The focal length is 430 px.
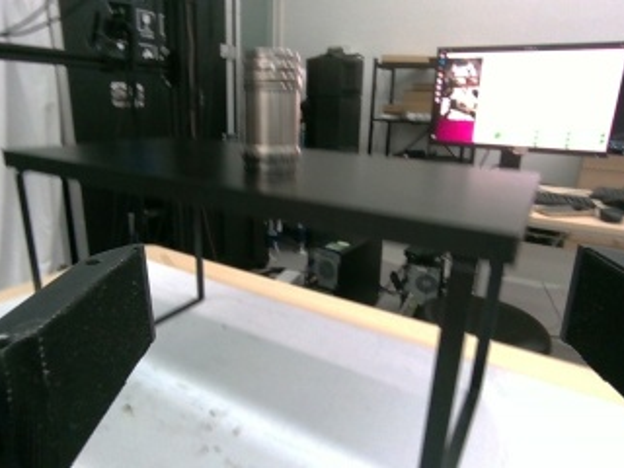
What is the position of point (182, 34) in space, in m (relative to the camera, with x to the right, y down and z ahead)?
(-0.411, -0.635, 1.343)

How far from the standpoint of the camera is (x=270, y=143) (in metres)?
0.290

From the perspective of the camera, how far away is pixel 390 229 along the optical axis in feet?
0.649

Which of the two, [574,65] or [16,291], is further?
[574,65]

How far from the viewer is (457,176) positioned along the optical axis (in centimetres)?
30.9

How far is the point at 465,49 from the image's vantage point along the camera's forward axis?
1539mm

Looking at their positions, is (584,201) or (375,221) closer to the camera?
(375,221)

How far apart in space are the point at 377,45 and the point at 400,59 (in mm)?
311

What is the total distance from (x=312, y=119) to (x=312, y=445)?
2.387 metres

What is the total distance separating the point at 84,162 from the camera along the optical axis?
1.032 feet

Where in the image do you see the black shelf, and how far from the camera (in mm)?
[373, 195], 232 mm

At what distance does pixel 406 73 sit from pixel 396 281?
6.874 ft

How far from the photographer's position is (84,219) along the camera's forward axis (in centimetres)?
198.3

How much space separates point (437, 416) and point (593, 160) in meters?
2.454

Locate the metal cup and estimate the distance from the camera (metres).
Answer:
(270, 106), 0.283 metres

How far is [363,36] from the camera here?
318.0cm

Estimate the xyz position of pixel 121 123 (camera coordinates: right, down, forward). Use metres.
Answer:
(-0.913, -0.530, 2.041)

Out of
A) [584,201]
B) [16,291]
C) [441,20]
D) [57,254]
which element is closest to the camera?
[16,291]

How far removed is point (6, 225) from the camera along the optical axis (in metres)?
1.666
